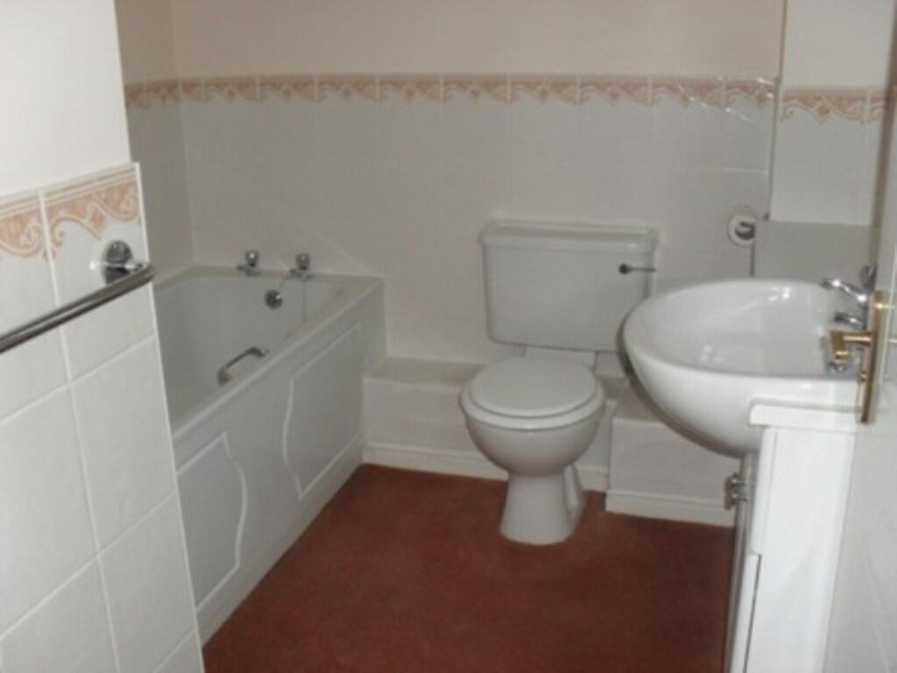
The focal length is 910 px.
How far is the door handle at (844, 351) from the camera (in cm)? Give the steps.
Opposite edges: (881, 291), (861, 423)
Real size ≈ 13.7 cm
Size in pixels = √((881 - 861)² + (423 - 291)²) = 134 px
Distance = focal length × real size / size in pixels = 910 × 13.7 / 134 = 93.0 cm
